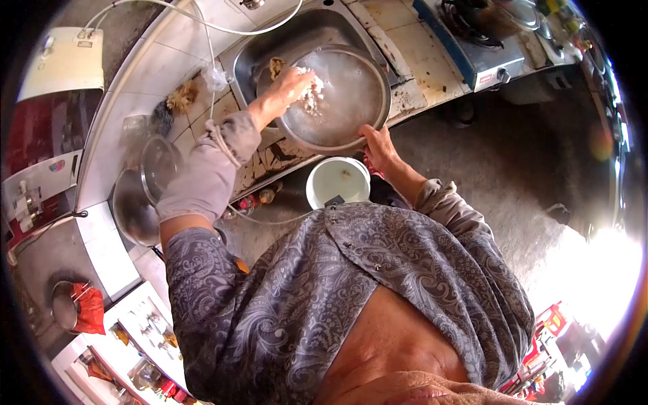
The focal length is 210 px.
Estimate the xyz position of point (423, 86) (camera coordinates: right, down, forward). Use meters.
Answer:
(0.324, -0.356, 0.529)

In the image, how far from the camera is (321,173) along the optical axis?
4.865ft

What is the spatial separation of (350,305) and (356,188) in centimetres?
107.3

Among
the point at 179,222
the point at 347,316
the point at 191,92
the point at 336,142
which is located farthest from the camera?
the point at 191,92

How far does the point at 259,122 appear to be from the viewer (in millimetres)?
298

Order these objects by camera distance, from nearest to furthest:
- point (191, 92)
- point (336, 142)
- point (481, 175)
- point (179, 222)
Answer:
point (179, 222) → point (336, 142) → point (191, 92) → point (481, 175)

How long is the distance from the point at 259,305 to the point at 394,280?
14.0 centimetres

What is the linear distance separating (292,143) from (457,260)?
1.501 feet

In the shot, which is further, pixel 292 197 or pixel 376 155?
pixel 292 197

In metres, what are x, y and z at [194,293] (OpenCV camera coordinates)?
(-0.128, 0.096, 0.166)

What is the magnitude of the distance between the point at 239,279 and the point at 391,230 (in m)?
0.210

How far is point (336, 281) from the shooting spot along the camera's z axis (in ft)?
0.697

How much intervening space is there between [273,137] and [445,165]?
3.741ft

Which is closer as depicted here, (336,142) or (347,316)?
(347,316)

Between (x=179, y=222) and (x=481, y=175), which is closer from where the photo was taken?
(x=179, y=222)

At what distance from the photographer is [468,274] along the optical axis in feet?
0.606

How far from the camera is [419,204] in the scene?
1.199ft

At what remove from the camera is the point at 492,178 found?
1.103 meters

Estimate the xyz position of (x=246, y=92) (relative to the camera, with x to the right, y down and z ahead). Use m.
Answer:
(-0.238, -0.338, 0.573)

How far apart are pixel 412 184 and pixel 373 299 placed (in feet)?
0.839

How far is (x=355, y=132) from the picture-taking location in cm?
43.9

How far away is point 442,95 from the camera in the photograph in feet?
1.702

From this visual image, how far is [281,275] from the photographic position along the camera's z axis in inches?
8.30
